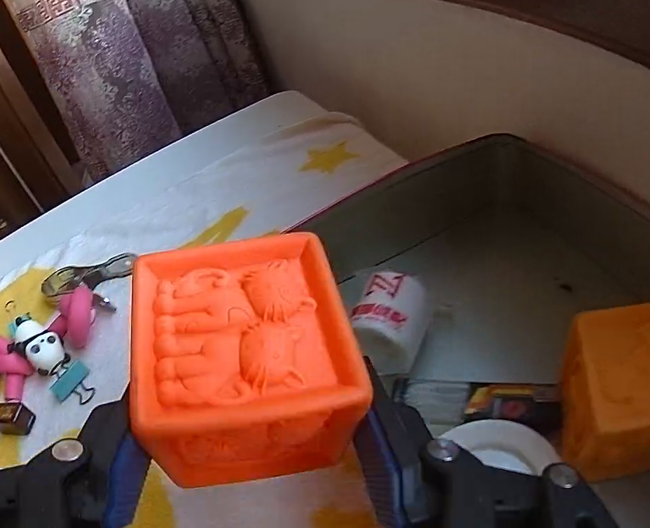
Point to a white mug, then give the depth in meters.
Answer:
(383, 318), 0.199 meters

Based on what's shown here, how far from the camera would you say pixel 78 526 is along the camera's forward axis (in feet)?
0.183

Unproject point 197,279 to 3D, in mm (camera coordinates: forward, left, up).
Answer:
(107, 33, -4)

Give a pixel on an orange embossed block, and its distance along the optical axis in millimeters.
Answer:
(246, 353), 94 millimeters

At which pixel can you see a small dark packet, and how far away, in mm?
[508,400], 176 mm

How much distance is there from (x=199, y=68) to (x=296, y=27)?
31.9cm

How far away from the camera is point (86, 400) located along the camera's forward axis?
0.833 ft

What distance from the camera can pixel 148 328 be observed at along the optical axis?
97mm

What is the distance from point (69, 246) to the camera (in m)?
0.429

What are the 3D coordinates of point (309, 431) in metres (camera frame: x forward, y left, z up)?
(0.094, 0.003, -0.038)

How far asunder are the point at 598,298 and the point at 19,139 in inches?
74.29

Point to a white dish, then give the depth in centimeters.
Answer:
(499, 443), 15.3 centimeters

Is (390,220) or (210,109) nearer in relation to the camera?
(390,220)

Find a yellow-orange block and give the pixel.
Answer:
[633,393]

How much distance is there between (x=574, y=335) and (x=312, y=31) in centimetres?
52.5

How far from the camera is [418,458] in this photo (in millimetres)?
80

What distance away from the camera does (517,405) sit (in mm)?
172

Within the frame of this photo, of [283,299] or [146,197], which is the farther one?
[146,197]

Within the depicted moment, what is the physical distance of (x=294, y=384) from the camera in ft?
0.301

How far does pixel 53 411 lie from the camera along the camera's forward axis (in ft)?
0.831

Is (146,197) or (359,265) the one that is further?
(146,197)

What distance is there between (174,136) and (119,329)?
60.4 centimetres
